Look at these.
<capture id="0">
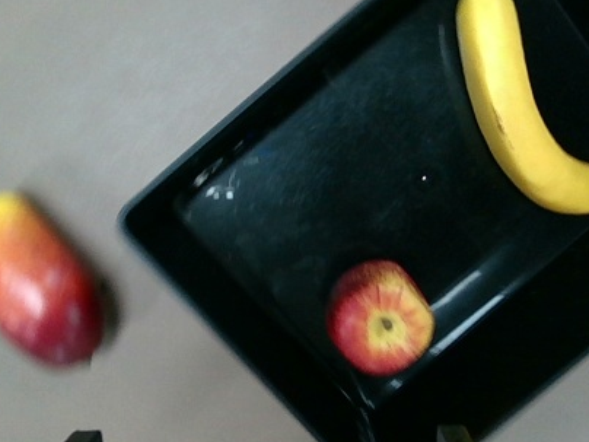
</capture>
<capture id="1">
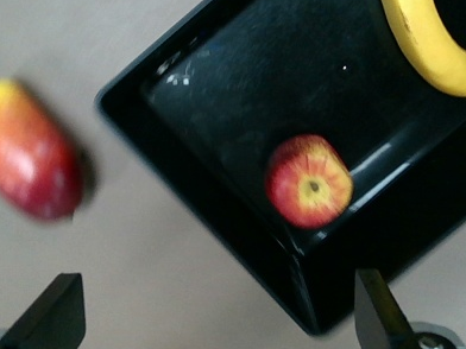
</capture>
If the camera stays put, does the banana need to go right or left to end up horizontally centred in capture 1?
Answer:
left
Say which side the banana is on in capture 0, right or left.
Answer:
right
